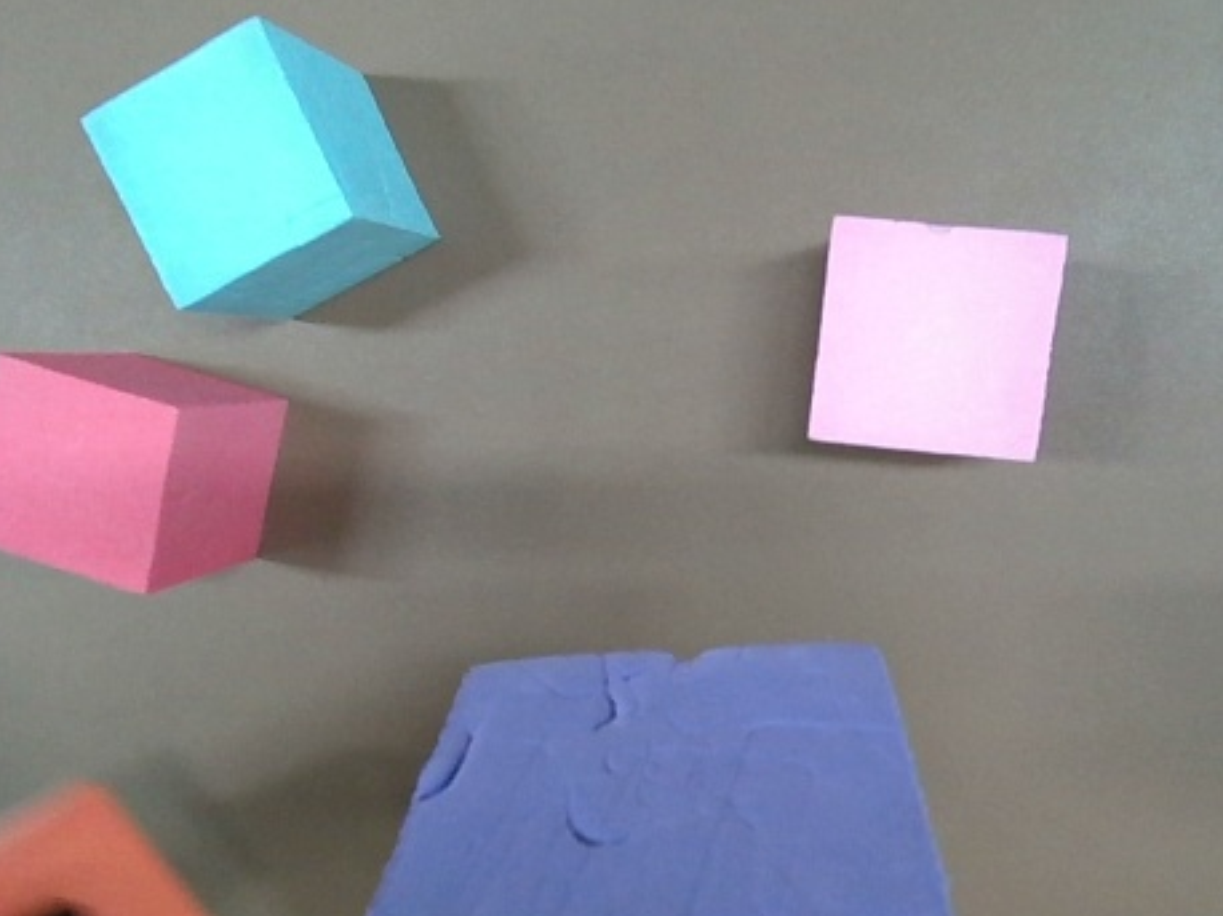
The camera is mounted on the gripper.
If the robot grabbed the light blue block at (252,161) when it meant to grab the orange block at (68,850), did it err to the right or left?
right
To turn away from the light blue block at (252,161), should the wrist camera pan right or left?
right
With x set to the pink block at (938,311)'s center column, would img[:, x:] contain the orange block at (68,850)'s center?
no
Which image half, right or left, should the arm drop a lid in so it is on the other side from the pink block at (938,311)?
left
